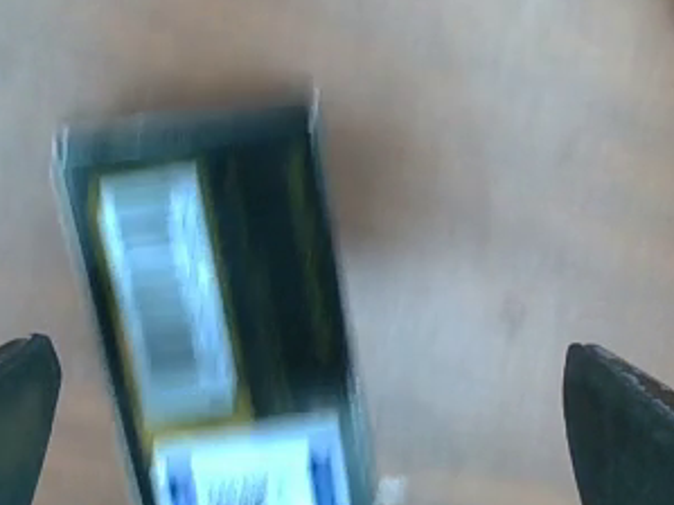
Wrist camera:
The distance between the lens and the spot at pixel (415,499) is 22.6 cm.
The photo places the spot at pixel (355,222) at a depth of 20.3 cm.
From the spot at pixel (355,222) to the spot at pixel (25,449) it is 9.2 cm.
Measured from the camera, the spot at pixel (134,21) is 18.6 cm away.
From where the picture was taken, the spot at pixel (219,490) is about 17.2 cm away.
